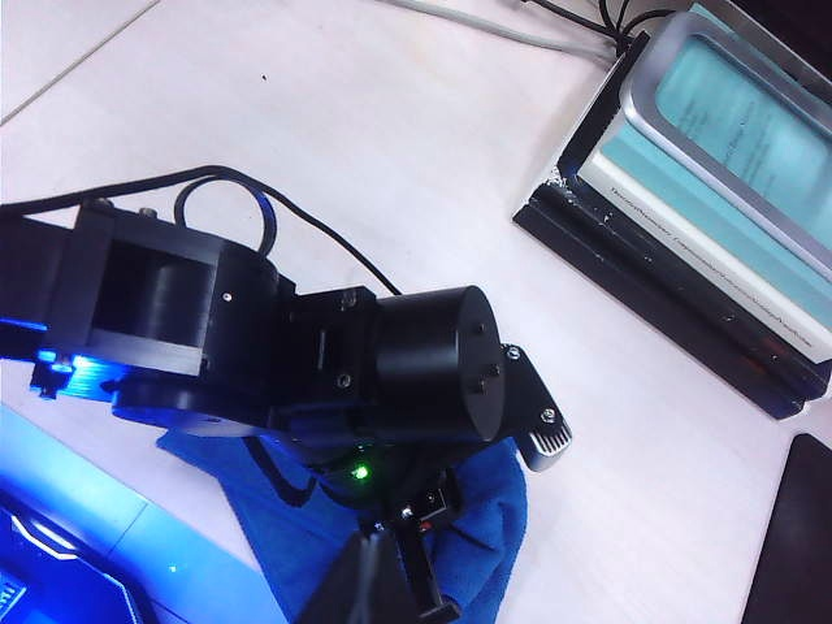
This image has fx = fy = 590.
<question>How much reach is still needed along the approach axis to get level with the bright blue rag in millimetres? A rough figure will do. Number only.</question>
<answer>172</answer>
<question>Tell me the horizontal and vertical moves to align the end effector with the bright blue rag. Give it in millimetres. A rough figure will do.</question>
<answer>left: 73, down: 230</answer>
